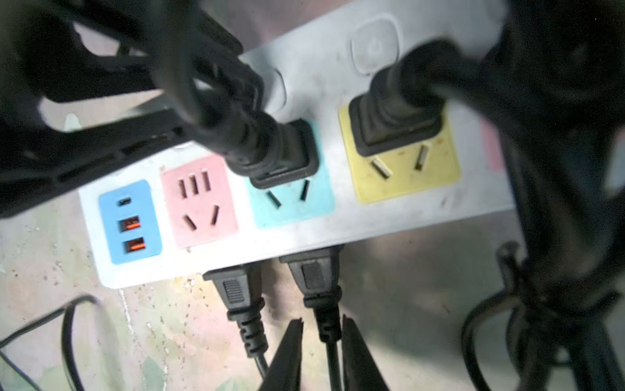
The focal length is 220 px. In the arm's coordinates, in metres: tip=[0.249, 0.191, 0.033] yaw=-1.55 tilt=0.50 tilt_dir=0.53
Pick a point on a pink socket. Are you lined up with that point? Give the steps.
Pink socket: pixel (197, 200)
Where the gripper would land: (315, 326)
Error right in the image ~ -0.052 m
Error up in the image ~ 0.051 m
Image right, in the arm's axes = (cos(yaw), sin(yaw)) = (cos(-1.55), sin(-1.55)) = (0.021, -1.000)
Image up, in the arm's axes = (-sin(yaw), cos(yaw)) = (1.000, 0.021)
Move = error right * image right + error up * image up = -0.052 * (0.021, -1.000) + 0.051 * (1.000, 0.021) = (0.050, 0.053) m
Target = tip + move = (0.249, 0.191) + (0.050, 0.053) = (0.299, 0.244) m
Length of the move = sqrt(0.050**2 + 0.053**2) = 0.073 m
Lined up (within 0.02 m)? 0.073 >= 0.02, so no
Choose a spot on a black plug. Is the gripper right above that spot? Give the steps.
Black plug: pixel (312, 273)
Where the gripper would land: (315, 326)
Error right in the image ~ -0.001 m
Error up in the image ~ 0.023 m
Image right, in the arm's axes = (cos(yaw), sin(yaw)) = (cos(-1.55), sin(-1.55)) = (0.021, -1.000)
Image up, in the arm's axes = (-sin(yaw), cos(yaw)) = (1.000, 0.021)
Move = error right * image right + error up * image up = -0.001 * (0.021, -1.000) + 0.023 * (1.000, 0.021) = (0.023, 0.001) m
Target = tip + move = (0.249, 0.191) + (0.023, 0.001) = (0.272, 0.192) m
Length of the move = sqrt(0.023**2 + 0.001**2) = 0.023 m
Lined up (within 0.02 m)? 0.023 >= 0.02, so no
